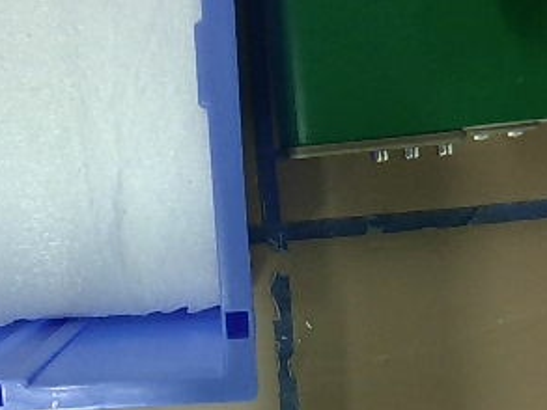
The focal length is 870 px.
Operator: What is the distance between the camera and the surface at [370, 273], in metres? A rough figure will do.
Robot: 0.46 meters.
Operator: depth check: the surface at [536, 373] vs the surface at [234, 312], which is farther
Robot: The surface at [536, 373].
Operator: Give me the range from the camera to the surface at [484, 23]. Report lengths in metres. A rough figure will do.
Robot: 0.38 meters.
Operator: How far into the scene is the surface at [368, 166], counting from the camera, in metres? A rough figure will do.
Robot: 0.46 meters.
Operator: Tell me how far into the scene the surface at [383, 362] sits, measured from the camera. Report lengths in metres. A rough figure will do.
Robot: 0.46 meters.
